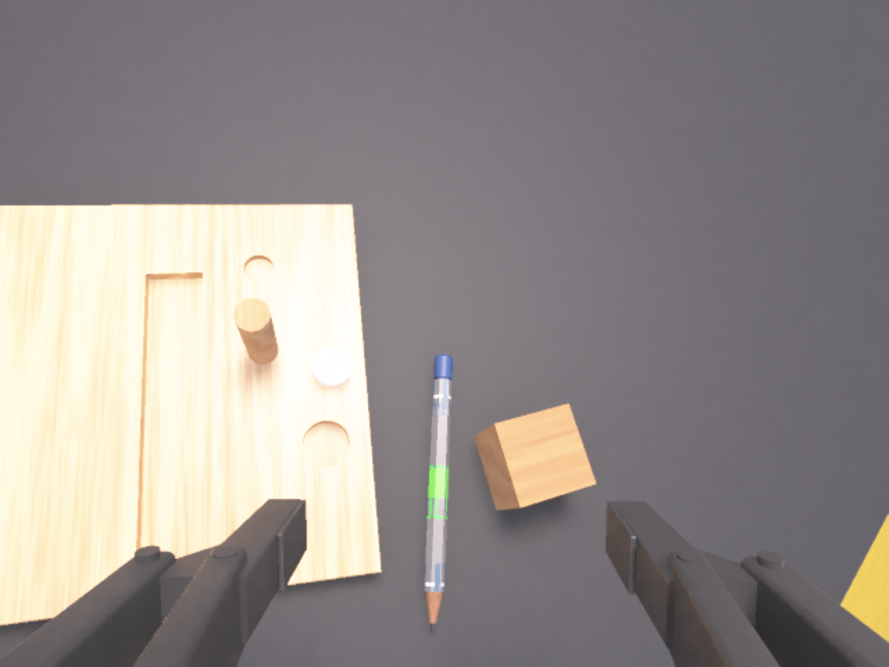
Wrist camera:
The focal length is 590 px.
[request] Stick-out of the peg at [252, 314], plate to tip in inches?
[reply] 2.0in
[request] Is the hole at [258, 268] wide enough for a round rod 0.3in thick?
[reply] Yes
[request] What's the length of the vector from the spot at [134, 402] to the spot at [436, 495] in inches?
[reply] 5.6in
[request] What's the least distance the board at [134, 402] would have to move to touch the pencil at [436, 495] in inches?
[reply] 0.8in
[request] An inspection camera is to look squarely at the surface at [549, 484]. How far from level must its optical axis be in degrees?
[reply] 90°
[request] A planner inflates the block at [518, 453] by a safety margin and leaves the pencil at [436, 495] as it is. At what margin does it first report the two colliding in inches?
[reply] 0.5in
